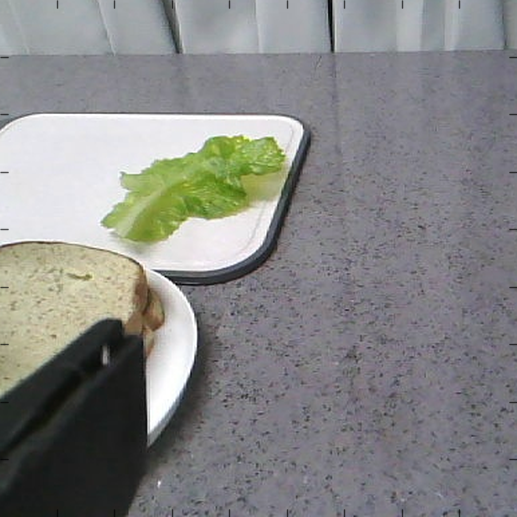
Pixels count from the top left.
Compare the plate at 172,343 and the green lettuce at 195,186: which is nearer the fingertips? The plate
